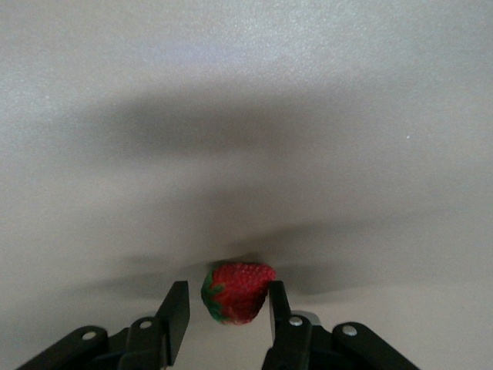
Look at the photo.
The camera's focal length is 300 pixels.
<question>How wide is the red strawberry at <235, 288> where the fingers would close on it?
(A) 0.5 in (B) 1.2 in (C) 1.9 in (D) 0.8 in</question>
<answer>B</answer>
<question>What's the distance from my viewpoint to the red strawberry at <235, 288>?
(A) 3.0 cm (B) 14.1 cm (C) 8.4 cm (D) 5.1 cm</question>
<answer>B</answer>
